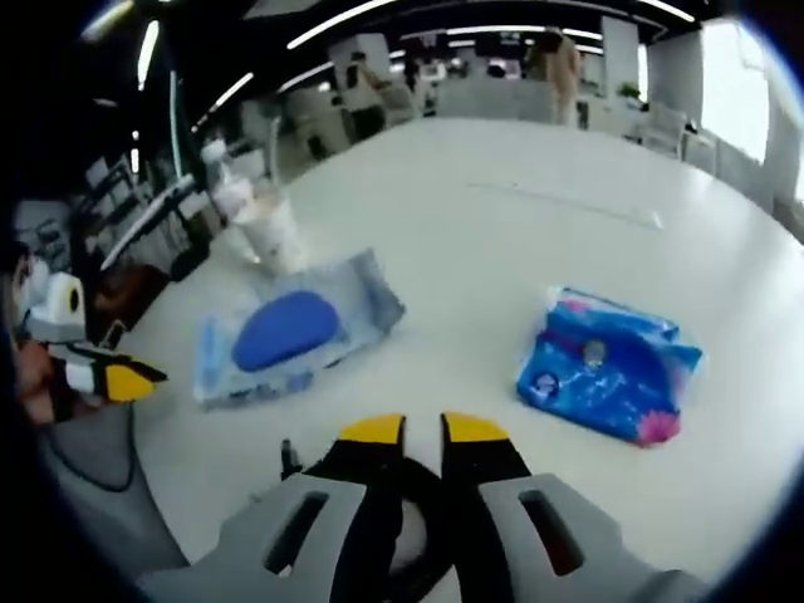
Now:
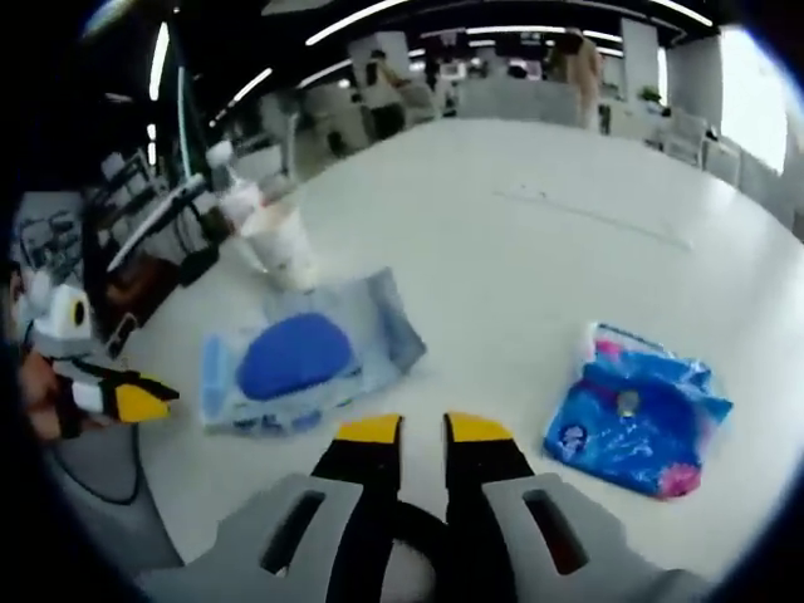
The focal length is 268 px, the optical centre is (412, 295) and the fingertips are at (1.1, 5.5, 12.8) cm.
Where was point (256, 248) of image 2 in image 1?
[249, 235]
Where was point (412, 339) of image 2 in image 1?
[393, 304]
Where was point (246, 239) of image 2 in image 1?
[240, 226]
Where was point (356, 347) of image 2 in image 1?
[343, 317]
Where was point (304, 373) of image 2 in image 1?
[295, 343]
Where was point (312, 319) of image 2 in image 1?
[302, 297]
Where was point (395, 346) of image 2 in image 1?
[378, 312]
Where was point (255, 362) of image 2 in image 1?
[249, 338]
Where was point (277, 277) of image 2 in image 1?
[268, 264]
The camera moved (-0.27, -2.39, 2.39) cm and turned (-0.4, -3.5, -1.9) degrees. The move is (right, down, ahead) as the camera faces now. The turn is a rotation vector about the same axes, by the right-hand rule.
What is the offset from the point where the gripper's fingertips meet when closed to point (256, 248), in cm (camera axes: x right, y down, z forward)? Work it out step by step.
In image 1: (249, 235)
Lens distortion: too large to triangulate
Depth ≈ 22.5 cm
Right of the camera ≈ -15.1 cm
Down from the camera ≈ -4.6 cm
From the fingertips = (right, down, depth) - fingertips = (-15.1, -4.6, 22.5) - (1.1, 5.5, 12.8) = (-16.2, -10.1, 9.7) cm
Between the fingers? no
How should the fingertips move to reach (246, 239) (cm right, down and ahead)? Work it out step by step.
In image 1: (240, 226)
Lens distortion: too large to triangulate
Depth ≈ 21.7 cm
Right of the camera ≈ -15.9 cm
Down from the camera ≈ -5.4 cm
From the fingertips = (right, down, depth) - fingertips = (-15.9, -5.4, 21.7) - (1.1, 5.5, 12.8) = (-17.0, -10.9, 8.9) cm
Between the fingers? no
